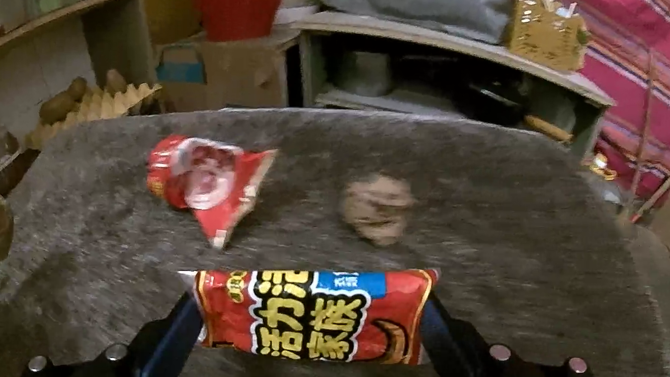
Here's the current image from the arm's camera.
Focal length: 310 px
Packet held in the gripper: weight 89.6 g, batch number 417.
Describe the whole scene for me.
A gripper is holding a red packet with large yellow and white characters over a dark, rounded tabletop. Another crumpled red packet and a brownish lump lie on the table. Behind it are shelves with assorted household items, and a pink striped cloth hangs on the right.
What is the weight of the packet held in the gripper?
The packet held in the gripper weighs 89.6 g.
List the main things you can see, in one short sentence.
I can see two red packets, a crumpled brown lump, a dark table, an egg tray, shelves and a pink striped cloth.
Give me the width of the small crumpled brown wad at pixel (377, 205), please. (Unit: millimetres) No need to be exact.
A grasp on the small crumpled brown wad at pixel (377, 205) requires a jaw opening of about 45 millimeters.
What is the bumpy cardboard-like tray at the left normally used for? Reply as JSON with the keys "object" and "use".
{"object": "egg tray", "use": "holding and protecting eggs"}
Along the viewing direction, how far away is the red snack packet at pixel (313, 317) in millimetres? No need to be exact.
In this image, the depth of the red snack packet at pixel (313, 317) is roughly 104 millimeters.
